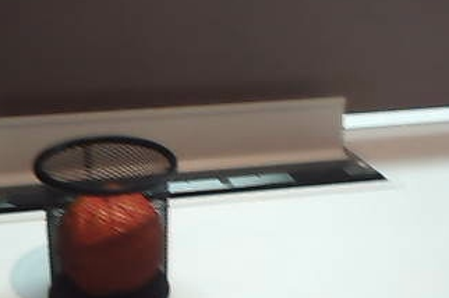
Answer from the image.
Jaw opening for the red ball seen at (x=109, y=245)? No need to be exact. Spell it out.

Sixty-six millimetres

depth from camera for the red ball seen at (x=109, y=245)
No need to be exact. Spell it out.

Three hundred eighty-three millimetres

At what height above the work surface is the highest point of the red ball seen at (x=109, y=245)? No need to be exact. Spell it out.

Seventy-eight millimetres

